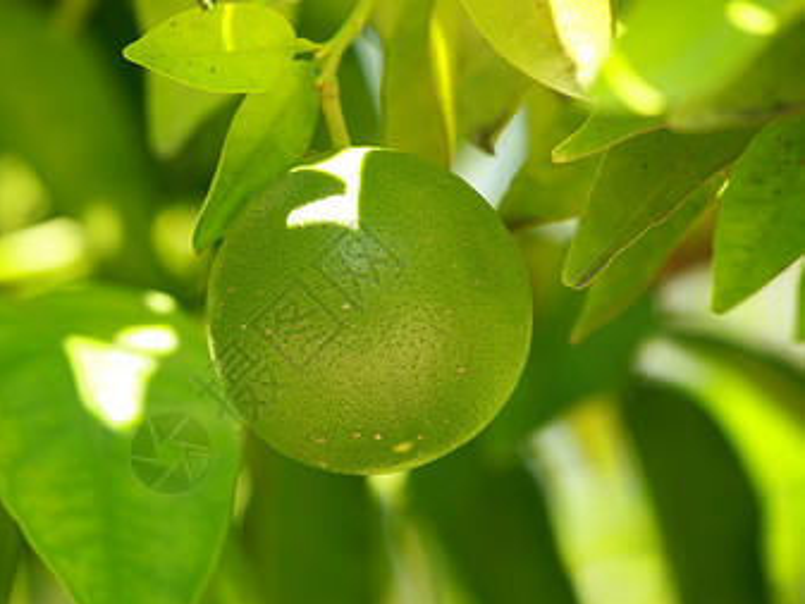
Depth to the green leaf seen at x=103, y=450, please. Tell me briefly.
=> Approximately 402 mm.
Tell me the distance from the viewpoint to the unripe citrus fruit seen at x=369, y=313. Tell me briefly.
=> Depth: 352 mm.
Checking: how far is point x=469, y=416 from my camera right now? Tell me briefly.
=> Roughly 362 mm from the viewpoint.
How far away from the viewer does point x=681, y=149 sit? Tell me briefly.
=> I'd say 357 mm.
How far is point x=199, y=507 from me, looking through this camera? Tell me briefly.
=> 402 mm or so.
